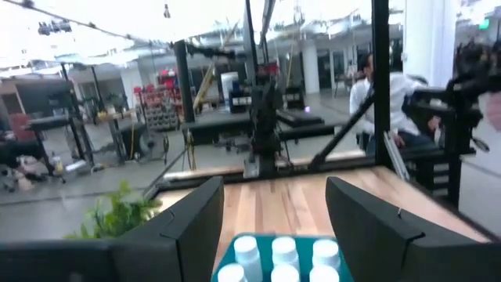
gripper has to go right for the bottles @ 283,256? yes
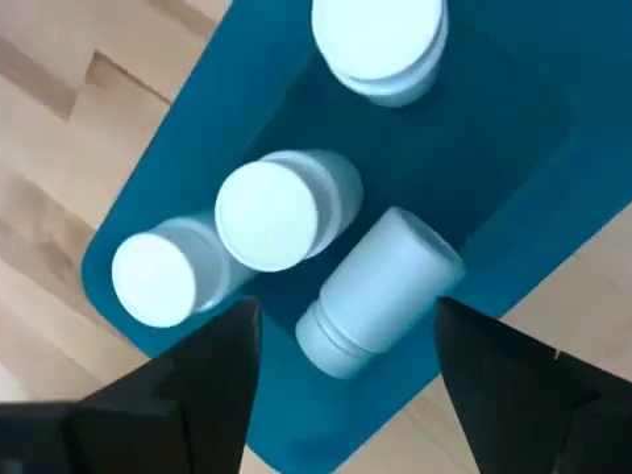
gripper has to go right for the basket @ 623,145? yes
